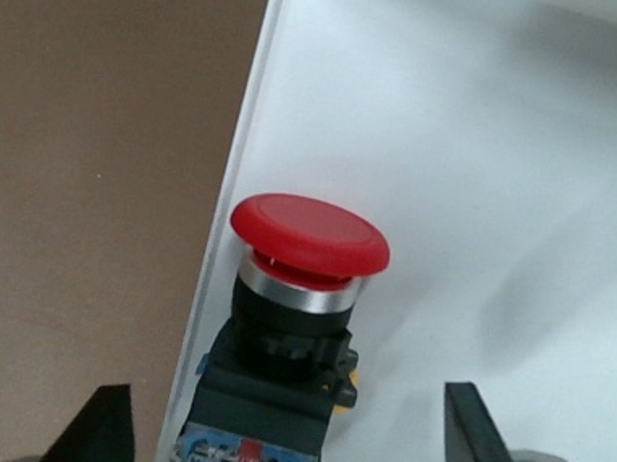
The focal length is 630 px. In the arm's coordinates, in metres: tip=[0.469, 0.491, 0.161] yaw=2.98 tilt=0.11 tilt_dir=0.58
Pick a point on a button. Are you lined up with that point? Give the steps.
Button: pixel (289, 319)
Going straight down, the gripper lands at: (287, 402)
Gap right in the image ≈ 0.001 m
Gap up in the image ≈ 0.024 m
Image right, in the arm's axes = (cos(yaw), sin(yaw)) = (cos(2.98), sin(2.98)) = (-0.987, 0.161)
Image up, in the arm's axes = (-sin(yaw), cos(yaw)) = (-0.161, -0.987)
Move = gap right * image right + gap up * image up = 0.001 * (-0.987, 0.161) + 0.024 * (-0.161, -0.987) = (-0.005, -0.024) m
Target = tip + move = (0.469, 0.491) + (-0.005, -0.024) = (0.464, 0.467) m
Length of the move = sqrt((-0.005)^2 + (-0.024)^2) = 0.025 m
Lined up (within 0.02 m)? 0.025 >= 0.02, so no
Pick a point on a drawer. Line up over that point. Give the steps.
Drawer: pixel (583, 189)
Going straight down, the gripper lands at: (287, 402)
Gap right in the image ≈ 0.083 m
Gap up in the image ≈ 0.051 m
Image right, in the arm's axes = (cos(yaw), sin(yaw)) = (cos(2.98), sin(2.98)) = (-0.987, 0.161)
Image up, in the arm's axes = (-sin(yaw), cos(yaw)) = (-0.161, -0.987)
Move = gap right * image right + gap up * image up = 0.083 * (-0.987, 0.161) + 0.051 * (-0.161, -0.987) = (-0.090, -0.037) m
Target = tip + move = (0.469, 0.491) + (-0.090, -0.037) = (0.379, 0.454) m
Length of the move = sqrt((-0.090)^2 + (-0.037)^2) = 0.097 m
Lined up before the move (within 0.02 m)? 0.097 >= 0.02, so no
